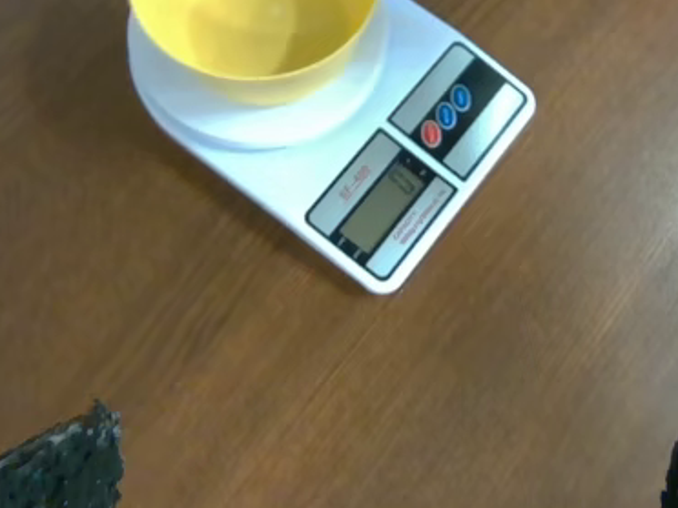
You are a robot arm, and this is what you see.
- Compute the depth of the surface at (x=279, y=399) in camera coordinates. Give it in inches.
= 12.4
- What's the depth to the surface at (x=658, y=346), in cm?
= 31.1
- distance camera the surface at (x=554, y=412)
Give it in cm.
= 30.5
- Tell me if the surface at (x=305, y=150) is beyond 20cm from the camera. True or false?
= True
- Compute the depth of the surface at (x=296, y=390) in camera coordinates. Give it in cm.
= 31.5
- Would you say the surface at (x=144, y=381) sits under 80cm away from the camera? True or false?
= True
